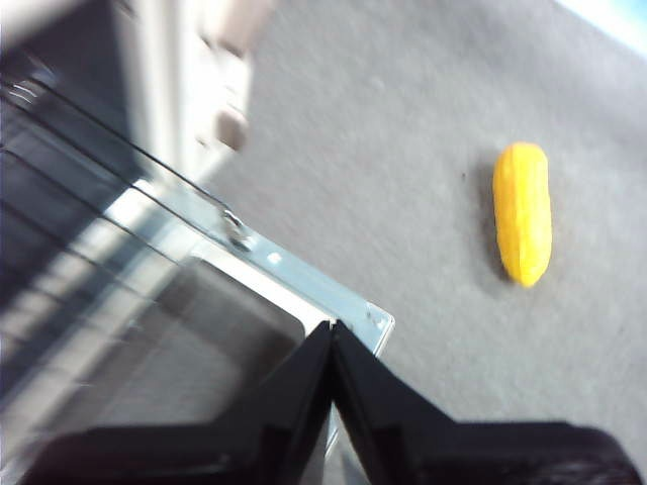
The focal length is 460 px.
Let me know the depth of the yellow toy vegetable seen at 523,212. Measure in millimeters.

378 millimetres

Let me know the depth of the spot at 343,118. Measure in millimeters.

420 millimetres

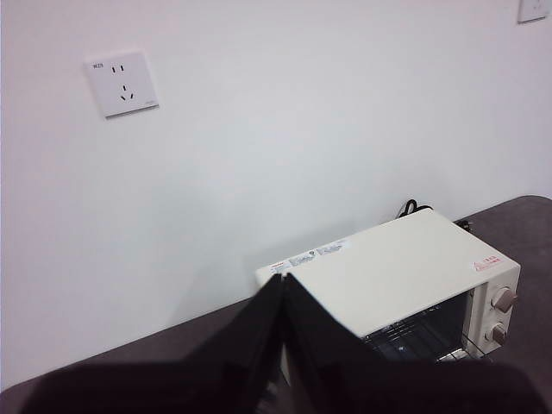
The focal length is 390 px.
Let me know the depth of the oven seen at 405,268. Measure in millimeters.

612 millimetres

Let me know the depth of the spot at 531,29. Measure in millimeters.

884 millimetres

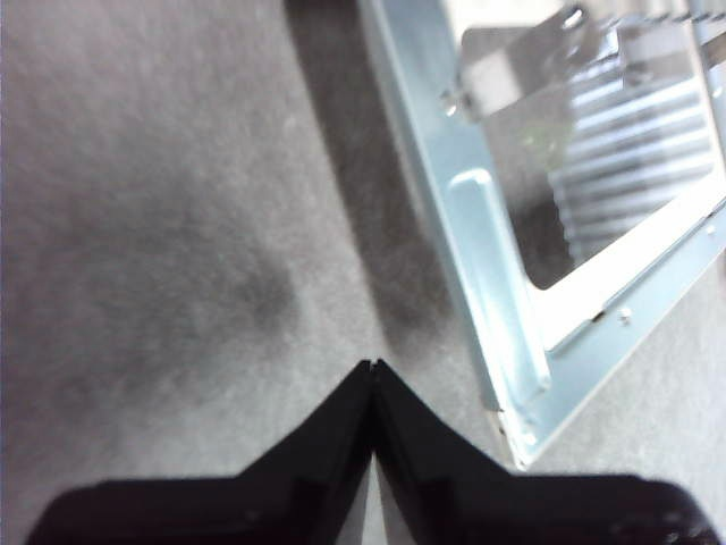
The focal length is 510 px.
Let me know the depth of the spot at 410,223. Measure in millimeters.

197 millimetres

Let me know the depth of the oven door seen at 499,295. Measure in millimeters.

153 millimetres

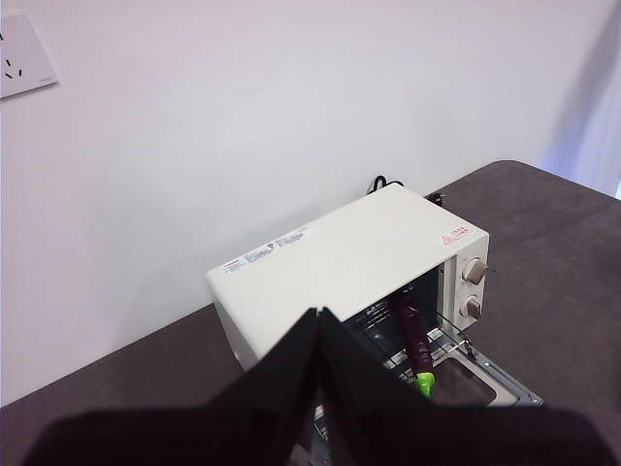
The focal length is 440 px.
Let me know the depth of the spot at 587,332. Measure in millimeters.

707 millimetres

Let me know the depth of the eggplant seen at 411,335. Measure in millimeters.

605 millimetres

